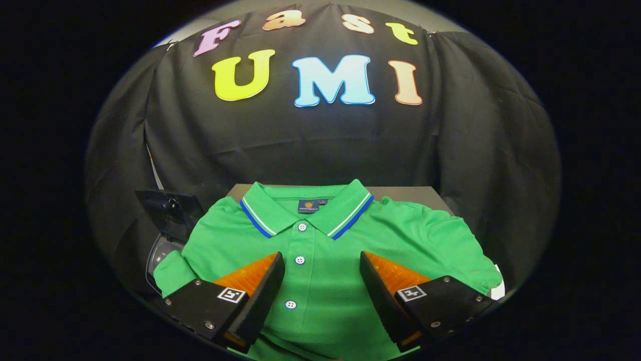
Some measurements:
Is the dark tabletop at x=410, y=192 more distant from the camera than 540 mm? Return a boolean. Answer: false
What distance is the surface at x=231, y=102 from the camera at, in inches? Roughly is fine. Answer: The depth is 22 in.
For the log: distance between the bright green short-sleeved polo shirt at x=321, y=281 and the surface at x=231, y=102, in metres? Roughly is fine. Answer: It comes to 0.82 m.
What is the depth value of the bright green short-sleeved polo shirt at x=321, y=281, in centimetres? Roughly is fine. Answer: Maybe 12 cm.
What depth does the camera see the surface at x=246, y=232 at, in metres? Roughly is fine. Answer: I'd say 0.17 m.
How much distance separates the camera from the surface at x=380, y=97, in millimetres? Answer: That's 579 mm.
